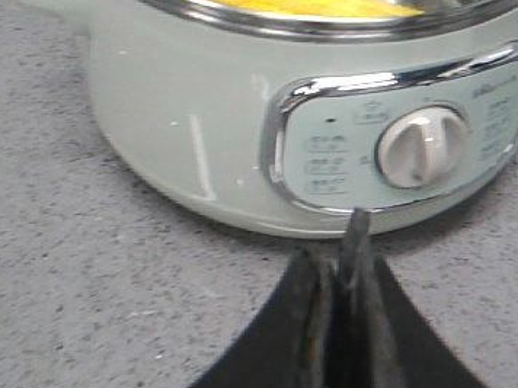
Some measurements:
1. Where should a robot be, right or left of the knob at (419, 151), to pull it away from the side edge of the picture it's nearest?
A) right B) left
B
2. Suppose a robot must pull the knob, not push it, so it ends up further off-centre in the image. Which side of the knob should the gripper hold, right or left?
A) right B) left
A
